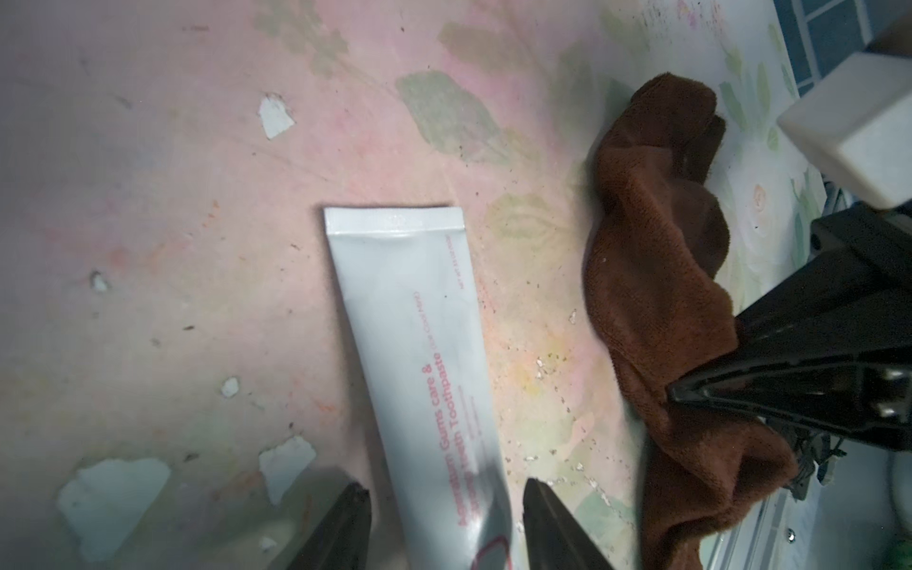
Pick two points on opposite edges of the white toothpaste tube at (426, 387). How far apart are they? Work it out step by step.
Physical size ≈ 4.3 cm
Opposite edges: (370, 397), (486, 377)
Size in the image = √((486 − 370)² + (397 − 377)²) = 118 px
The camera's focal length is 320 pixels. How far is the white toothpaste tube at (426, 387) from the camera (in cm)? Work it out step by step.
Depth = focal length × physical size / size in the image = 320 × 4.3 / 118 = 11.7 cm
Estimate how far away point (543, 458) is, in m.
0.134
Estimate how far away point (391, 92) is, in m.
0.113
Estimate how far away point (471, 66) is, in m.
0.130
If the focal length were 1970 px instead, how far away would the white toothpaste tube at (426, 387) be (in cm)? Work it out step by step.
Depth = focal length × physical size / size in the image = 1970 × 4.3 / 118 = 71.8 cm
